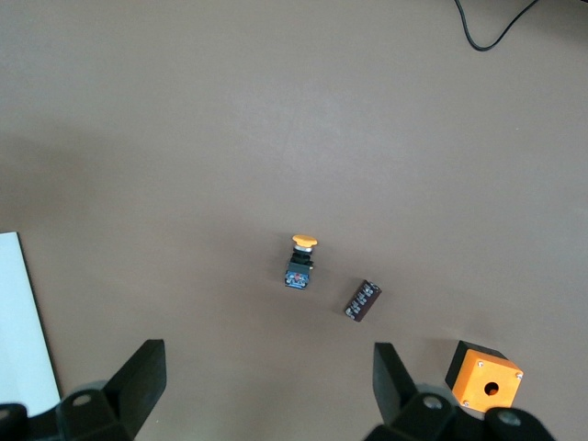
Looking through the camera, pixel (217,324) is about 59.0 cm away.
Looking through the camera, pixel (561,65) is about 52.3 cm away.
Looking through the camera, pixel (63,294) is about 59.4 cm away.
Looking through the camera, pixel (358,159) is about 55.0 cm away.
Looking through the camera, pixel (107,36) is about 54.3 cm away.
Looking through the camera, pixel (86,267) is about 58.8 cm away.
